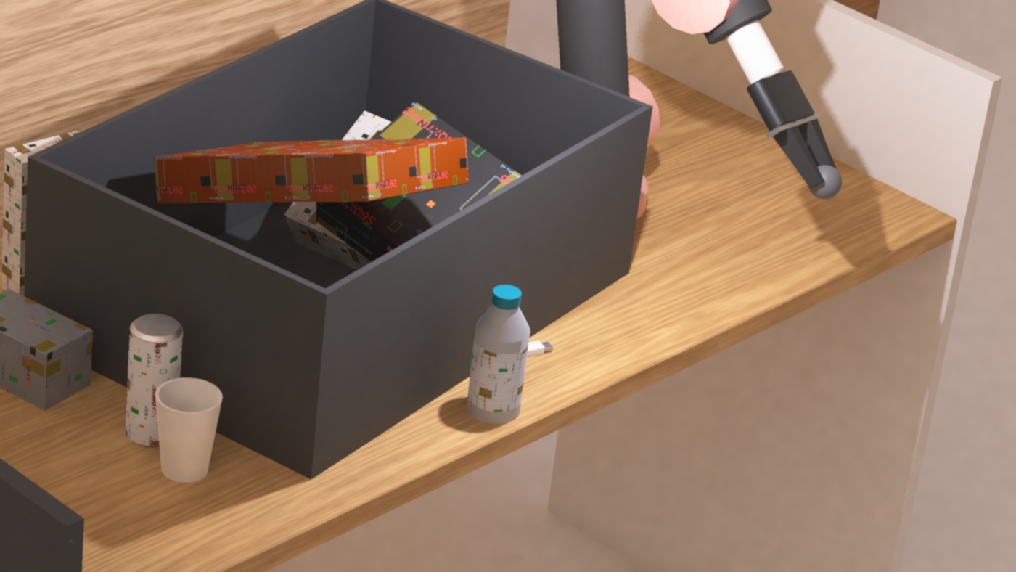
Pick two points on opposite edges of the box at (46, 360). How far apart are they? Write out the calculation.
Actual span ≈ 11.2 cm
Edge pixels: (46, 308), (46, 409)
Span in pixels = 409 - 308 = 101 px
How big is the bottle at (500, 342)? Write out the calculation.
Actual span ≈ 15.3 cm
Edge pixels: (491, 422), (508, 285)
Span in pixels = √((508 - 491)² + (422 - 285)²) = 138 px
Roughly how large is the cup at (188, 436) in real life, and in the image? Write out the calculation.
Actual span ≈ 10.6 cm
Edge pixels: (188, 377), (188, 482)
Span in pixels = 482 - 377 = 105 px
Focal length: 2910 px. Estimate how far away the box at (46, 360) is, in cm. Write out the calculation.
Depth = focal length × actual span / span in pixels = 2910 × 11.2 / 101 = 322.7 cm
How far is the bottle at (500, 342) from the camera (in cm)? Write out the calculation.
Depth = focal length × actual span / span in pixels = 2910 × 15.3 / 138 = 322.6 cm
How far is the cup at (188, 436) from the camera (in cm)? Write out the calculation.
Depth = focal length × actual span / span in pixels = 2910 × 10.6 / 105 = 293.8 cm
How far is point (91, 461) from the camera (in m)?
2.97
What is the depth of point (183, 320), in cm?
300.3
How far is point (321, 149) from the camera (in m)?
3.10
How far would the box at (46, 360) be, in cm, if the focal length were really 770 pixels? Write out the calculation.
Depth = focal length × actual span / span in pixels = 770 × 11.2 / 101 = 85.4 cm
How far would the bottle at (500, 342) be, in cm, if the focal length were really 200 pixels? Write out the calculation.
Depth = focal length × actual span / span in pixels = 200 × 15.3 / 138 = 22.2 cm
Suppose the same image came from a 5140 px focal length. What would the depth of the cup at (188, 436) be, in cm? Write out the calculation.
Depth = focal length × actual span / span in pixels = 5140 × 10.6 / 105 = 518.9 cm
